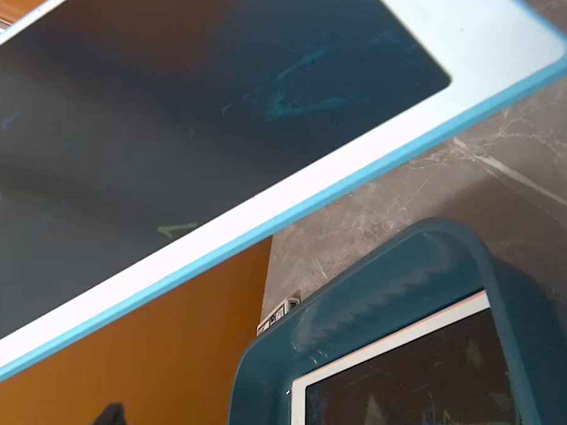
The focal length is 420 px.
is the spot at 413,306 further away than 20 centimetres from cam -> Yes
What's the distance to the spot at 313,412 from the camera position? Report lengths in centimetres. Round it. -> 42 centimetres, roughly.
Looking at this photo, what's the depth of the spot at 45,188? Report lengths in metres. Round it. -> About 0.16 metres.
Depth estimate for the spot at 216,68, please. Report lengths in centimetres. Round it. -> Looks like 15 centimetres.
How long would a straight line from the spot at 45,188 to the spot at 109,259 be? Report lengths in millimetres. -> Around 50 millimetres.
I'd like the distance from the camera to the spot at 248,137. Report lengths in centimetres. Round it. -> Somewhere near 14 centimetres.
